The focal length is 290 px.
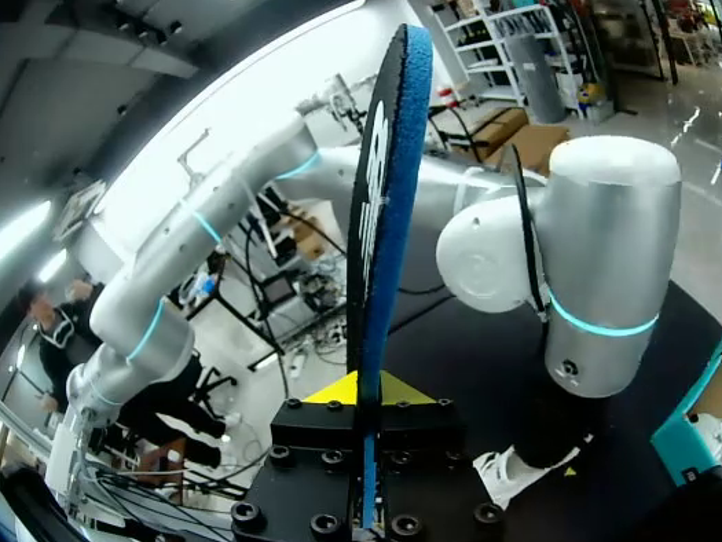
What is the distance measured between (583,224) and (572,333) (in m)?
0.08

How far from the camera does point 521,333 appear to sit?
21.56 inches

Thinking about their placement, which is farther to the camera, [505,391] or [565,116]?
[565,116]

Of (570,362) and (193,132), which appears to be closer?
(570,362)

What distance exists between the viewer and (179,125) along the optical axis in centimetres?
362.0

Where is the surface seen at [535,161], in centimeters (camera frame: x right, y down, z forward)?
(117.3, -74.1, 161.3)

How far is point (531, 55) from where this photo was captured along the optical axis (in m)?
2.14

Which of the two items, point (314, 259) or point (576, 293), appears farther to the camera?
point (314, 259)

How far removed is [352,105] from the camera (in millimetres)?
1445

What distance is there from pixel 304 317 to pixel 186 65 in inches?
151.60

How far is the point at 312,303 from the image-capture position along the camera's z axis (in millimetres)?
2137

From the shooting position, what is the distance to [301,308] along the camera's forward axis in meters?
2.05

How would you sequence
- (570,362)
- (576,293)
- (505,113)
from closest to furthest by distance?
(576,293), (570,362), (505,113)

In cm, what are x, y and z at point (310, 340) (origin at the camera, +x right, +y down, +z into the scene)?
(-37.8, 51.3, 209.8)

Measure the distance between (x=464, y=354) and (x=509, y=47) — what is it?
3.53m

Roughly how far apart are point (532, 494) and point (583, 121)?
11.931ft

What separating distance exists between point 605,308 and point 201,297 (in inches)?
81.07

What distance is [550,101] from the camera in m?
2.41

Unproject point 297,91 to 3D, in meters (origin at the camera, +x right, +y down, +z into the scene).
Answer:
(-1.014, -2.805, 3.876)

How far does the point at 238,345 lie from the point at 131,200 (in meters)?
3.74

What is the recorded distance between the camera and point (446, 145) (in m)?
2.46

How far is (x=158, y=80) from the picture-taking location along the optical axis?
2.99 metres

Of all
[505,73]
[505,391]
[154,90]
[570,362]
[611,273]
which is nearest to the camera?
[611,273]
